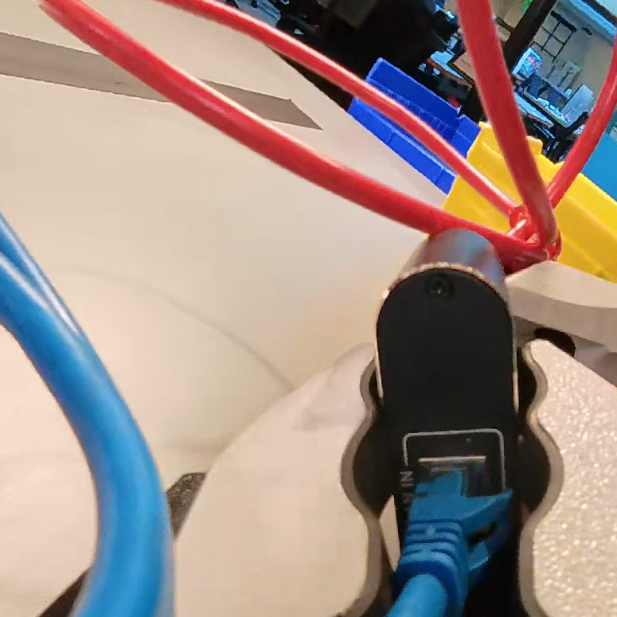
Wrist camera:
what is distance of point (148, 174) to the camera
38.2 centimeters
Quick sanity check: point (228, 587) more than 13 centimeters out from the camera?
nope
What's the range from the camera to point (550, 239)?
16.0 centimeters
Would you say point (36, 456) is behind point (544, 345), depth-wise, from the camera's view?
yep
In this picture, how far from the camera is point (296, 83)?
74.9 centimeters
